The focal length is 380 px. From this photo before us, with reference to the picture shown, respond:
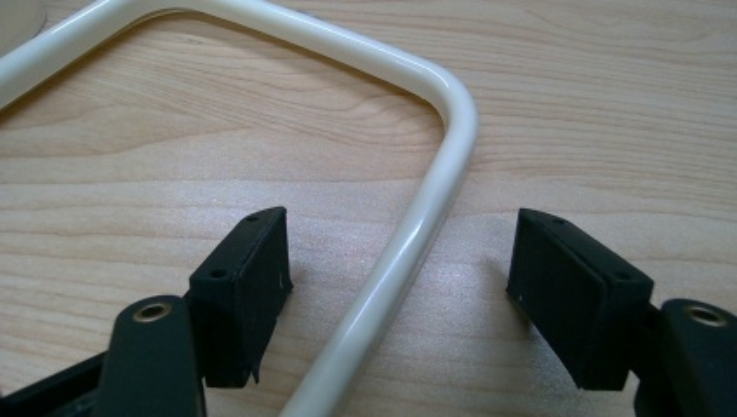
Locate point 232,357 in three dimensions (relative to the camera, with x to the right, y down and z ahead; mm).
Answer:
(-23, 26, 65)

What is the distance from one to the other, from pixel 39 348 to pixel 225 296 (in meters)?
0.075

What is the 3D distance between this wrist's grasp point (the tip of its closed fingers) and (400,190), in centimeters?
1.6

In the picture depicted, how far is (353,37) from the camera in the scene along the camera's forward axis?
0.139 metres

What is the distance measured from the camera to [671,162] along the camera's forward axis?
129 millimetres

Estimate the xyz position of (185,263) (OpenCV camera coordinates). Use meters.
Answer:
(-0.053, 0.016, 0.110)

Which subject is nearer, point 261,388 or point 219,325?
point 219,325

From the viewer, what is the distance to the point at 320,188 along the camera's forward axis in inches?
4.84

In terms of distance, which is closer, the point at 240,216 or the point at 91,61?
the point at 240,216

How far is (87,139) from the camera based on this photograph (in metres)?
0.133

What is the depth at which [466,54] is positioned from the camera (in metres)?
0.157

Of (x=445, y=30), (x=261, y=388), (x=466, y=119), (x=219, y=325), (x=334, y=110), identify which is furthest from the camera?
(x=445, y=30)

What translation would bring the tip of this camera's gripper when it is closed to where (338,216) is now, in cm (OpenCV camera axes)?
(-1.8, -0.4, 0.5)

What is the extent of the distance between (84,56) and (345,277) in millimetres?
146

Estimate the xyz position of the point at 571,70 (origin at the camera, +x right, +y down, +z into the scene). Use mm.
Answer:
(82, -56, 152)

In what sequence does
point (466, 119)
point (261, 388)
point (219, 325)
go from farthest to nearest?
1. point (466, 119)
2. point (261, 388)
3. point (219, 325)

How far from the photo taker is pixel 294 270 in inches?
4.29

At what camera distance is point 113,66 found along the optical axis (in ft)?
0.500

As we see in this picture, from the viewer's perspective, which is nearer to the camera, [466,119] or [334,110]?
[466,119]

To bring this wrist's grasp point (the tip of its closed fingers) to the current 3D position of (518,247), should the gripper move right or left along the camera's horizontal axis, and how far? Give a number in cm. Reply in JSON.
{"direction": "right", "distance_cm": 2.6}

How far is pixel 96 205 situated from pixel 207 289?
84mm

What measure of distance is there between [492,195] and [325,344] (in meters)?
0.070

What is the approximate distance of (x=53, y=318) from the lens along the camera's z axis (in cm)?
10.2

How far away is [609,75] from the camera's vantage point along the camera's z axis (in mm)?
151

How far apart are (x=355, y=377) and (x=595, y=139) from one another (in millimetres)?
115

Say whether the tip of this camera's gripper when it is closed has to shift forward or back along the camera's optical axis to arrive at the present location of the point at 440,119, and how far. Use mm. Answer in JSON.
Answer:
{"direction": "forward", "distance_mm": 26}

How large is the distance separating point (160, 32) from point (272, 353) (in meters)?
0.148
